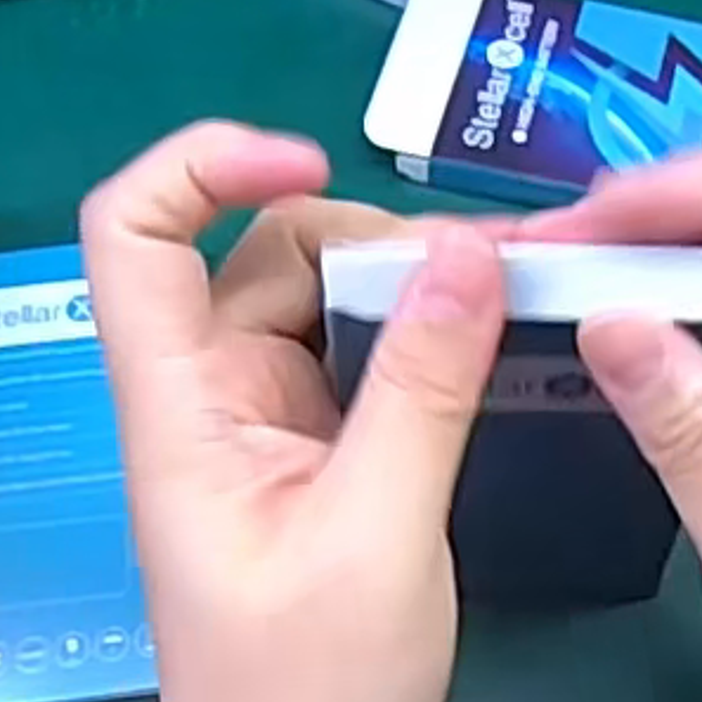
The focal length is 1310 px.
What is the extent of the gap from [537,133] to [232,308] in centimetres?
18.2

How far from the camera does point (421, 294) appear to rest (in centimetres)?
22.6

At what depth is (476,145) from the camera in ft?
1.31

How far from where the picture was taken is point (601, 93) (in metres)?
0.41

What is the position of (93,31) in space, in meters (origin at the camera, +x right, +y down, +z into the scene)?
(-0.088, -0.110, 0.447)

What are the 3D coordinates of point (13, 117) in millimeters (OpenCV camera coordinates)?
(-110, -76, 425)

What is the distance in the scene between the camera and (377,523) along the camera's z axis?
217mm

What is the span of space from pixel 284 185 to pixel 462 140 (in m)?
0.18

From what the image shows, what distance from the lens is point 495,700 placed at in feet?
1.60

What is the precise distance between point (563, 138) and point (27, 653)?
211 mm

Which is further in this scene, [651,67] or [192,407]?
[651,67]

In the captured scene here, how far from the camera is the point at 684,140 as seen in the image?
1.301 ft

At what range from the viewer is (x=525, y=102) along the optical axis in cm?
40.5

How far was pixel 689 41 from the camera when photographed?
0.41 m

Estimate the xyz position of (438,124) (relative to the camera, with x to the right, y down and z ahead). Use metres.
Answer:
(0.027, -0.071, 0.404)

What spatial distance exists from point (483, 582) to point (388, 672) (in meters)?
0.28

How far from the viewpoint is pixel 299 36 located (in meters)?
0.44

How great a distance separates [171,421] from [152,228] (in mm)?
33

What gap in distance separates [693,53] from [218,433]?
0.840 ft

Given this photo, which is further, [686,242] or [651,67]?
[651,67]
